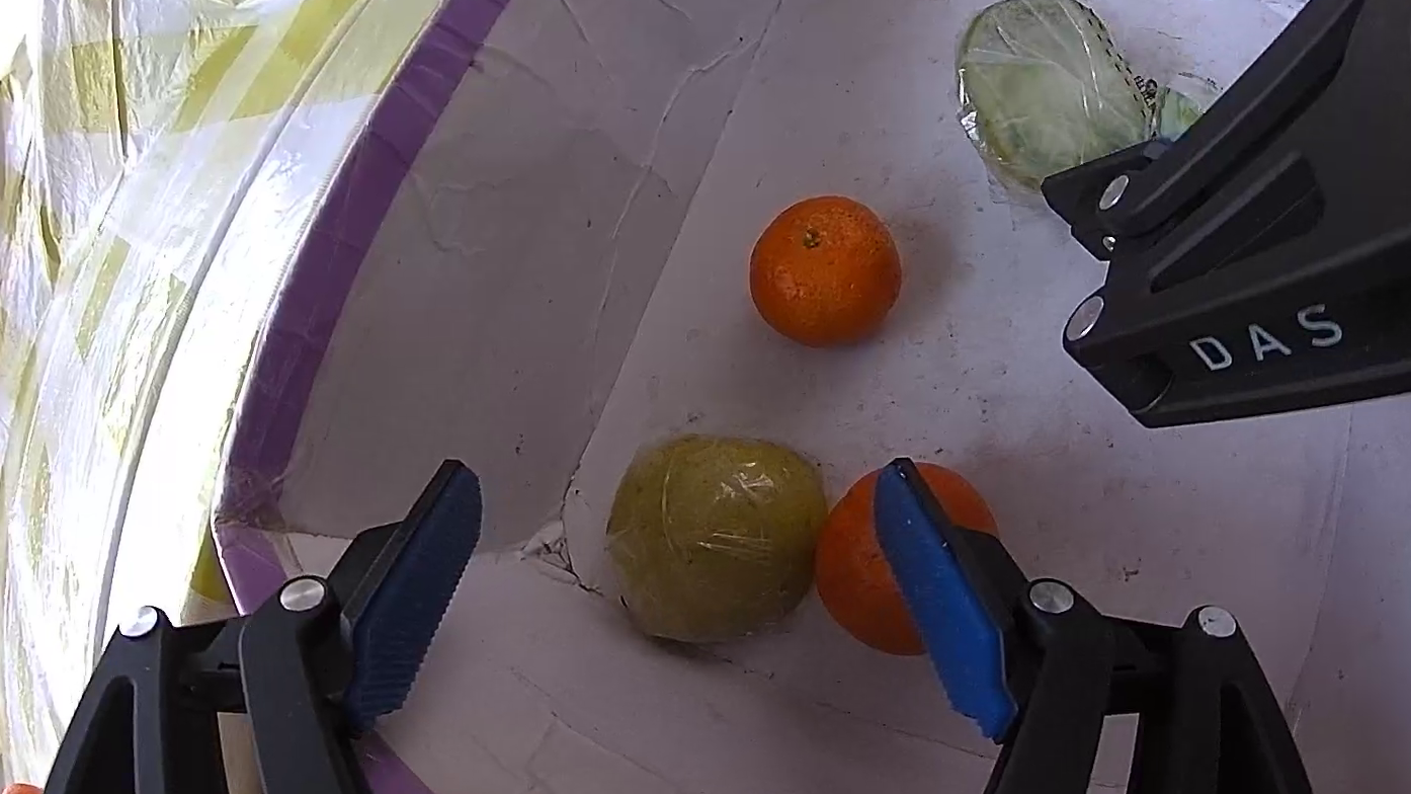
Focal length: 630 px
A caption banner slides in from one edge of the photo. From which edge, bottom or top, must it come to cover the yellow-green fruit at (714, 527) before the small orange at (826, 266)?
Bottom.
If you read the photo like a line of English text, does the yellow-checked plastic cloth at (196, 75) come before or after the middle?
Before.
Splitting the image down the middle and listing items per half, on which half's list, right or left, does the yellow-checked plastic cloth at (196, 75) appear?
Left.
